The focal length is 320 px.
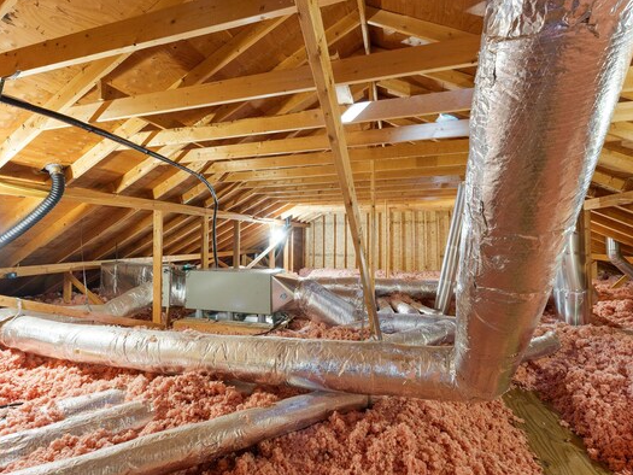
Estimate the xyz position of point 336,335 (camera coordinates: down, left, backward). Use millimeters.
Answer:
(789, -159, -2557)

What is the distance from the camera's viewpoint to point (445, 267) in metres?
3.48

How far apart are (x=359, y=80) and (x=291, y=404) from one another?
5.29ft

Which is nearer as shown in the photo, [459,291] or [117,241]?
[459,291]

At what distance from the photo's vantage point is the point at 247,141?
334cm

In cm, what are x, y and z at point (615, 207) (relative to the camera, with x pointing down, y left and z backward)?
(-34, -335, -367)

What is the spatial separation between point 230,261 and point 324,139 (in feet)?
17.7

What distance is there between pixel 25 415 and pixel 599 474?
264cm

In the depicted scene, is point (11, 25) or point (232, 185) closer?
point (11, 25)

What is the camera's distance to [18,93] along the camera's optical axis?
5.47 ft

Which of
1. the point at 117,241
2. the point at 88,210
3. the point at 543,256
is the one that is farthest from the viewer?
the point at 117,241

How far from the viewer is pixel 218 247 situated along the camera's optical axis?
21.8 feet

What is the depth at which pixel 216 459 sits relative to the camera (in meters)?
1.28

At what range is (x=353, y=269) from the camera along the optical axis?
8400mm

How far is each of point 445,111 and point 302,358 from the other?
1.57 meters

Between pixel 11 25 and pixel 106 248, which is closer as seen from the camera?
pixel 11 25

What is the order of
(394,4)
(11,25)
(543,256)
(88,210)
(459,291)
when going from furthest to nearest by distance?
(88,210)
(394,4)
(11,25)
(459,291)
(543,256)

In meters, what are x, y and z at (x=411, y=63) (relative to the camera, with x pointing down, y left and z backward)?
(-0.83, -0.45, -1.51)

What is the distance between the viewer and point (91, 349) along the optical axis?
6.14ft

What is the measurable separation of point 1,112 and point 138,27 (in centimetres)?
126

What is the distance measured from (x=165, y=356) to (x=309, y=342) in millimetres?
824

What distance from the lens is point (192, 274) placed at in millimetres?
3131

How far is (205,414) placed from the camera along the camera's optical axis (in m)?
1.46
